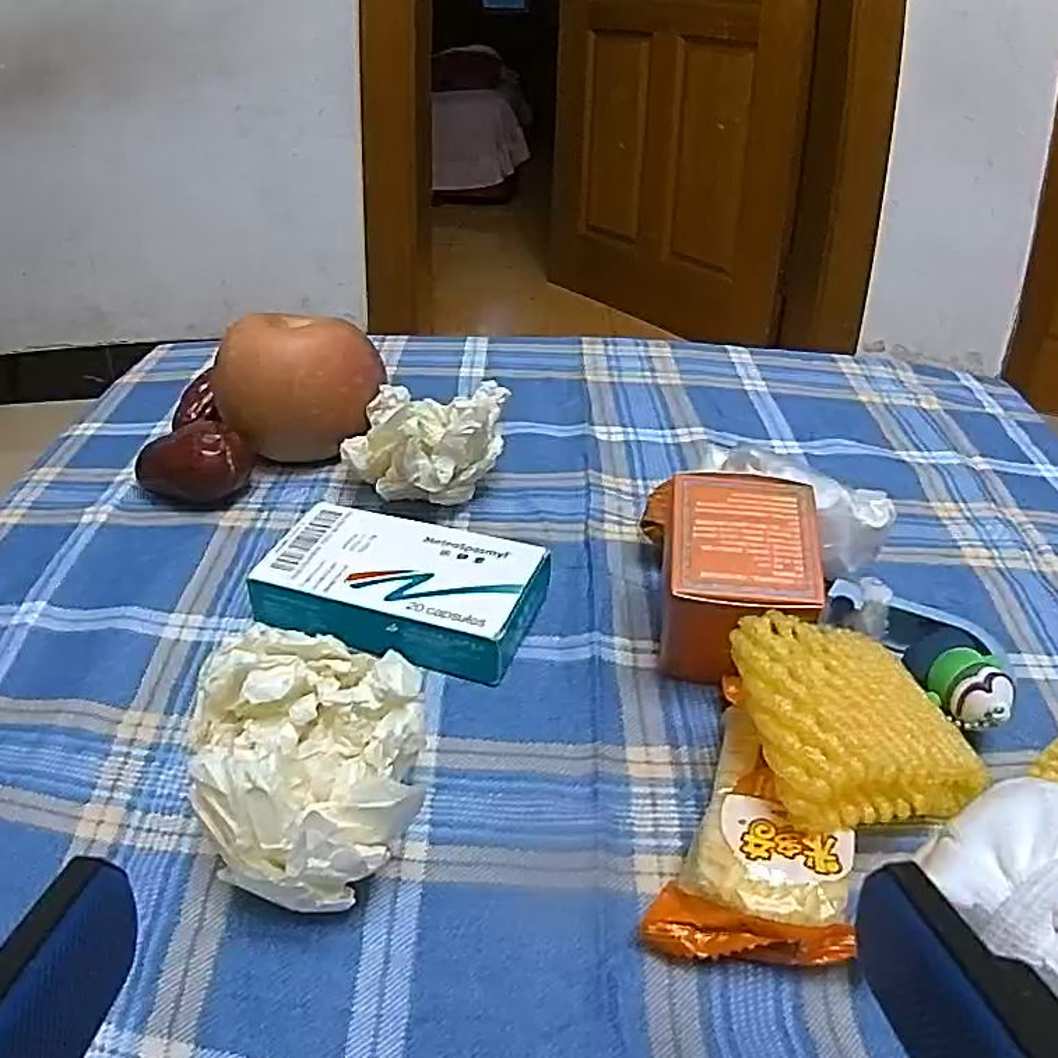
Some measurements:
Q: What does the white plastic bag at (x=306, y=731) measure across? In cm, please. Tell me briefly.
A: My estimate is 5.3 centimeters.
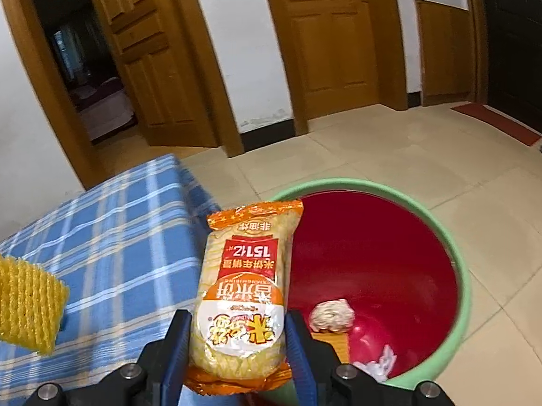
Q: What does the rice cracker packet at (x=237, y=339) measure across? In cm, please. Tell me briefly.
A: My estimate is 3.7 centimeters.
